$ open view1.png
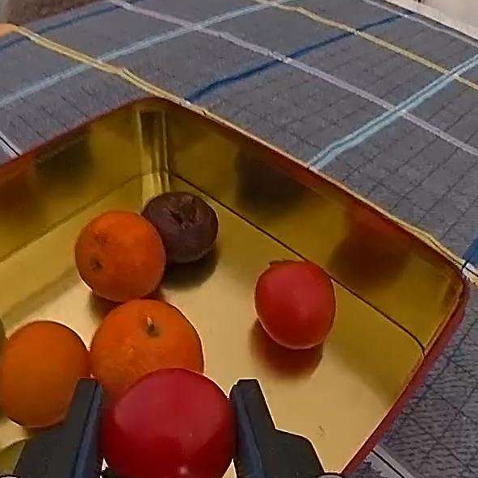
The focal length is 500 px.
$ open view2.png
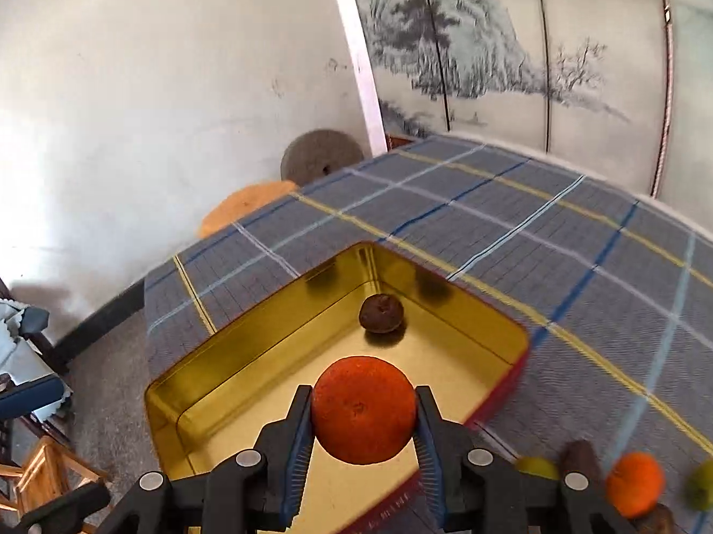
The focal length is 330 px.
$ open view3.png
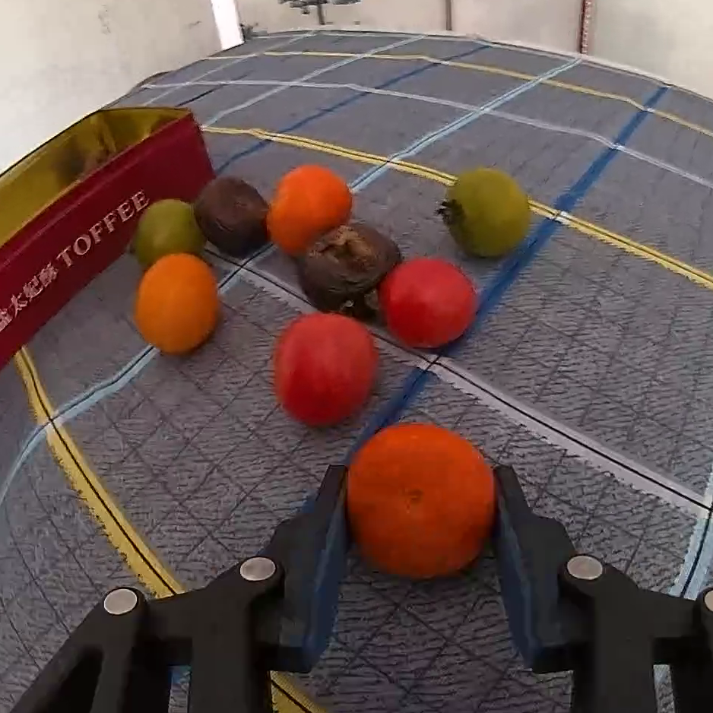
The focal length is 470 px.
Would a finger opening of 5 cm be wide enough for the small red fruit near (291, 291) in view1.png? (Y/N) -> Y
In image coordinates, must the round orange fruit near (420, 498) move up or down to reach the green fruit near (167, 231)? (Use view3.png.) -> up
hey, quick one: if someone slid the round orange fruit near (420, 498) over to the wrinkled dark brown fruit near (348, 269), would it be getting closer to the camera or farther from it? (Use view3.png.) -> farther
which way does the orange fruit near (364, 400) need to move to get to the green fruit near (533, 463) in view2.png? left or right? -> right
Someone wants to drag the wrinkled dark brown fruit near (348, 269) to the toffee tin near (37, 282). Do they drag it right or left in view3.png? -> left
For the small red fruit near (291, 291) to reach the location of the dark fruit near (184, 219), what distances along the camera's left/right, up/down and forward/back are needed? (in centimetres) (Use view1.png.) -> left: 4 cm / up: 3 cm / forward: 4 cm
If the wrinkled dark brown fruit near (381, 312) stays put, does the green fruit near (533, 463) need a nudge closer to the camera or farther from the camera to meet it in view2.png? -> farther
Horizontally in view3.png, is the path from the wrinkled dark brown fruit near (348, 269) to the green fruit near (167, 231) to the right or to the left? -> left
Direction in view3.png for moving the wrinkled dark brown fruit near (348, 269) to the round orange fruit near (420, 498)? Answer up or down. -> down
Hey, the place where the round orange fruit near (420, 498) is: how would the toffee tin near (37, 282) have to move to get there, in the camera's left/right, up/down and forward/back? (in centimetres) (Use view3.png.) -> right: 19 cm / down: 7 cm / back: 8 cm
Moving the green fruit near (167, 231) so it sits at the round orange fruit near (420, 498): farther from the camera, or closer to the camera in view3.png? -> closer
